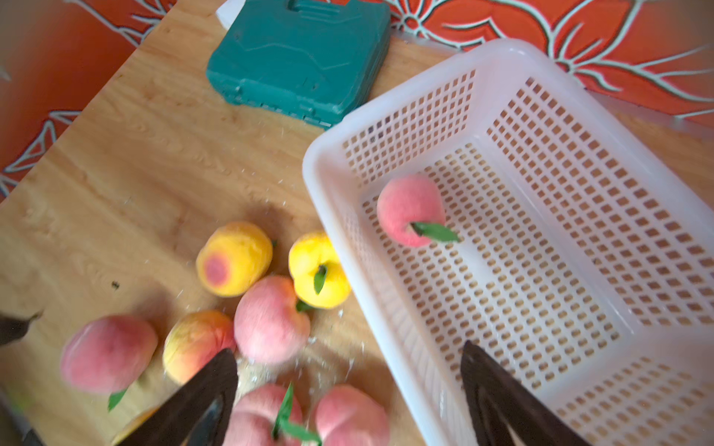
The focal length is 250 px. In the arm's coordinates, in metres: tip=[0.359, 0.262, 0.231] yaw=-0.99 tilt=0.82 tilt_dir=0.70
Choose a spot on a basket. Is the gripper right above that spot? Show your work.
Basket: at (573, 281)
Spot straight below the gripper: (375, 330)
Offset right in the picture ≈ 0.221 m
Offset up in the picture ≈ 0.049 m
Picture right, in the arm's axes = (cos(yaw), sin(yaw)) = (cos(-0.99), sin(-0.99)) = (0.549, -0.836)
Picture up, in the arm's axes = (-sin(yaw), cos(yaw)) = (0.836, 0.549)
Move = offset right × picture right + offset up × picture up = 0.221 × (0.549, -0.836) + 0.049 × (0.836, 0.549) = (0.162, -0.158) m
Target = tip + move = (0.359, 0.262) + (0.162, -0.158) = (0.521, 0.104) m
Length of the move = √(0.162² + (-0.158)²) = 0.226 m
Lined up (within 0.02 m)? 0.226 ≥ 0.02, so no
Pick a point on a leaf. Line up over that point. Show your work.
Leaf: at (435, 231)
Spot straight below the gripper: (375, 330)
Offset right in the picture ≈ 0.065 m
Offset up in the picture ≈ 0.088 m
Picture right, in the arm's axes = (cos(yaw), sin(yaw)) = (cos(-0.99), sin(-0.99)) = (0.549, -0.836)
Picture up, in the arm's axes = (-sin(yaw), cos(yaw)) = (0.836, 0.549)
Move = offset right × picture right + offset up × picture up = 0.065 × (0.549, -0.836) + 0.088 × (0.836, 0.549) = (0.109, -0.006) m
Target = tip + move = (0.359, 0.262) + (0.109, -0.006) = (0.468, 0.256) m
Length of the move = √(0.109² + (-0.006)²) = 0.109 m
Lined up already (within 0.02 m)? 0.109 ≥ 0.02, so no
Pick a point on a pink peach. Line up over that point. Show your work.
Pink peach: at (271, 330)
Spot straight below the gripper: (375, 330)
Offset right in the picture ≈ -0.096 m
Offset up in the picture ≈ 0.002 m
Picture right, in the arm's axes = (cos(yaw), sin(yaw)) = (cos(-0.99), sin(-0.99)) = (0.549, -0.836)
Picture up, in the arm's axes = (-sin(yaw), cos(yaw)) = (0.836, 0.549)
Move = offset right × picture right + offset up × picture up = -0.096 × (0.549, -0.836) + 0.002 × (0.836, 0.549) = (-0.051, 0.081) m
Target = tip + move = (0.359, 0.262) + (-0.051, 0.081) = (0.308, 0.343) m
Length of the move = √((-0.051)² + 0.081²) = 0.096 m
Lined up already (within 0.02 m)? 0.096 ≥ 0.02, so no
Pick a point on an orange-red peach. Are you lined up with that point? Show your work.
Orange-red peach: at (108, 354)
Spot straight below the gripper: (375, 330)
Offset right in the picture ≈ -0.281 m
Offset up in the picture ≈ -0.023 m
Picture right, in the arm's axes = (cos(yaw), sin(yaw)) = (cos(-0.99), sin(-0.99)) = (0.549, -0.836)
Picture up, in the arm's axes = (-sin(yaw), cos(yaw)) = (0.836, 0.549)
Move = offset right × picture right + offset up × picture up = -0.281 × (0.549, -0.836) + (-0.023) × (0.836, 0.549) = (-0.173, 0.222) m
Target = tip + move = (0.359, 0.262) + (-0.173, 0.222) = (0.186, 0.484) m
Length of the move = √((-0.173)² + 0.222²) = 0.281 m
Lined up (within 0.02 m)? 0.281 ≥ 0.02, so no
